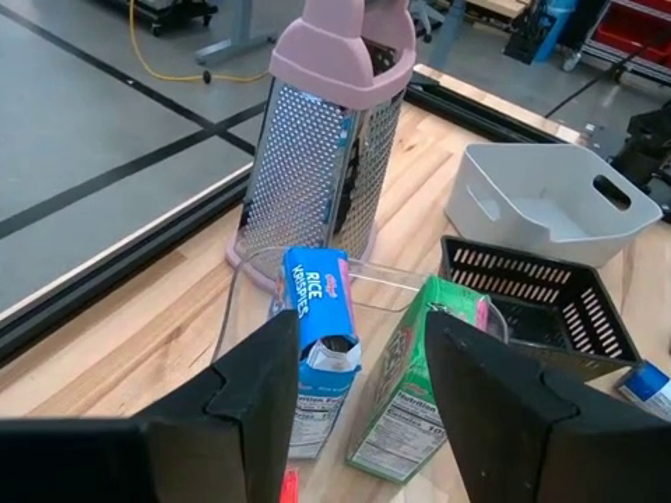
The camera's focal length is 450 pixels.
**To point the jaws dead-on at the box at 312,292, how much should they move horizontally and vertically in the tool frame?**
Left: 16 millimetres; down: 41 millimetres.

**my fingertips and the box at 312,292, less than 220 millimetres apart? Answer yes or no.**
Yes.

